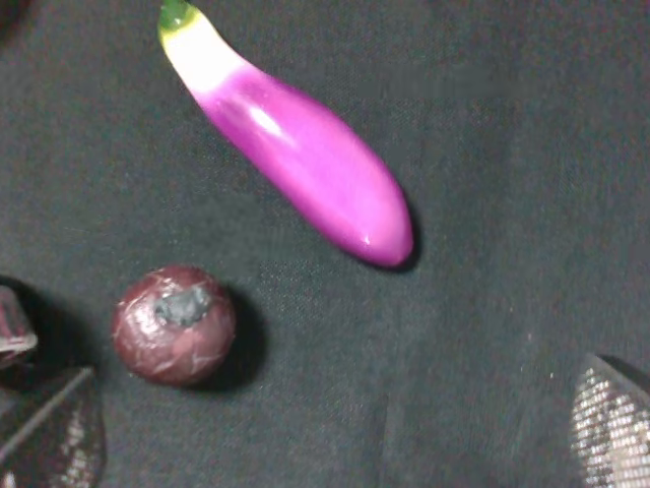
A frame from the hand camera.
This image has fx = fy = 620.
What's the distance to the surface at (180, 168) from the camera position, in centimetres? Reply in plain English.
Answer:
The distance from the camera to the surface at (180, 168) is 35.2 centimetres.
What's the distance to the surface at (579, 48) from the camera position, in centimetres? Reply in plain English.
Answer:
The distance from the camera to the surface at (579, 48) is 39.1 centimetres.
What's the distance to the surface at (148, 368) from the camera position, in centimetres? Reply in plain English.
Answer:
The distance from the camera to the surface at (148, 368) is 29.1 centimetres.
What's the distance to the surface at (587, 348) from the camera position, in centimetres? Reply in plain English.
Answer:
The distance from the camera to the surface at (587, 348) is 36.5 centimetres.
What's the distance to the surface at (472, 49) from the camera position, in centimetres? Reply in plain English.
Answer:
The distance from the camera to the surface at (472, 49) is 38.3 centimetres.
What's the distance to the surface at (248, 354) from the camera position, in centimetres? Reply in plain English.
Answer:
The distance from the camera to the surface at (248, 354) is 34.2 centimetres.
